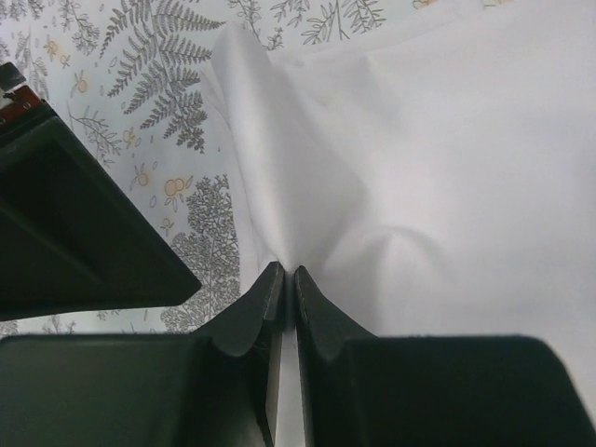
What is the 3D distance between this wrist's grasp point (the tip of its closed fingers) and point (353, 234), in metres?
0.062

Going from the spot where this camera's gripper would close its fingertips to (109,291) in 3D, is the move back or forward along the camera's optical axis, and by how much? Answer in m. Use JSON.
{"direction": "back", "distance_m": 0.028}

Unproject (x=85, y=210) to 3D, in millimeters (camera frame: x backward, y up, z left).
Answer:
(-107, 5, 60)

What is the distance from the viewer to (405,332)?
197mm

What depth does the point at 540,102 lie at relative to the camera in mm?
174

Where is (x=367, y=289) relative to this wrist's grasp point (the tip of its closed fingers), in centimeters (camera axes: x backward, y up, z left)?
(-4.8, -1.6, -4.3)

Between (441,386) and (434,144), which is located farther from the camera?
(434,144)

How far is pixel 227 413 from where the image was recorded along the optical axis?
0.177ft

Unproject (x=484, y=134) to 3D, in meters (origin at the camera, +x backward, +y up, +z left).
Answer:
(-0.184, 0.047, -0.099)

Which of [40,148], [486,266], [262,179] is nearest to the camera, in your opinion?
[40,148]

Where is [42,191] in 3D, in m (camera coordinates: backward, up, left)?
(-0.099, 0.010, 0.068)

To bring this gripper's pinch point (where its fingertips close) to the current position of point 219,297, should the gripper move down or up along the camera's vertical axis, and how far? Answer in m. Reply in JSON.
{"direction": "down", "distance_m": 0.030}

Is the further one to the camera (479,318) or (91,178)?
(479,318)

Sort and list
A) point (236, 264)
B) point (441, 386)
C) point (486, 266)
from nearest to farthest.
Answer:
1. point (441, 386)
2. point (486, 266)
3. point (236, 264)

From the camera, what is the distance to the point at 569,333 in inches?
6.85

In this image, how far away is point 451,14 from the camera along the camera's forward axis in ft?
0.617

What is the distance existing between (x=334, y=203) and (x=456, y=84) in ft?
0.286

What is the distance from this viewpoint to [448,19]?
0.188 m

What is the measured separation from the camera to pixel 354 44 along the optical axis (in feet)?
0.669

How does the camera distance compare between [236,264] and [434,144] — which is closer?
[434,144]

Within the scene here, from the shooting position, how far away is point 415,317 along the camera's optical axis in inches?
7.73

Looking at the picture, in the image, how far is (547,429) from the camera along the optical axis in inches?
1.13

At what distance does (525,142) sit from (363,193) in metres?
0.082

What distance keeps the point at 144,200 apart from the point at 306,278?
18.0 centimetres

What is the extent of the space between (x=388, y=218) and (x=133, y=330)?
204mm

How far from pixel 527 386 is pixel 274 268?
0.108 m

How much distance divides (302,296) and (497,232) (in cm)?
13.1
